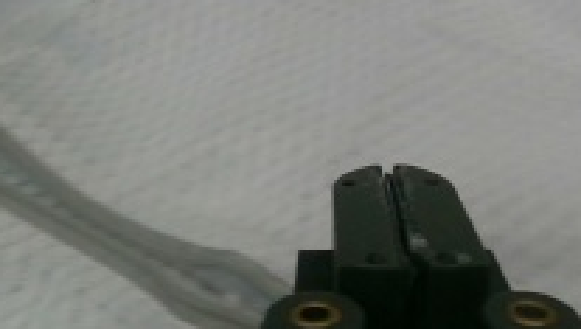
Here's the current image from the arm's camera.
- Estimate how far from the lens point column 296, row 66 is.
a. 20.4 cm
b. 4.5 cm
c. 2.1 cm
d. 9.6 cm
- a
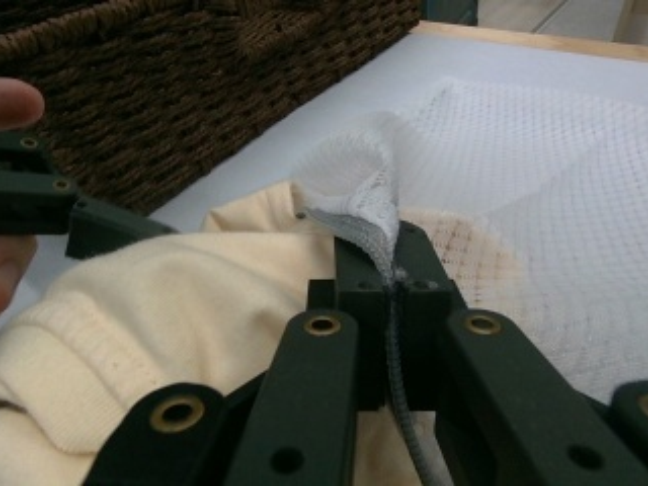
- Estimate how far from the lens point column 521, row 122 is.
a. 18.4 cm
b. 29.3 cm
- b
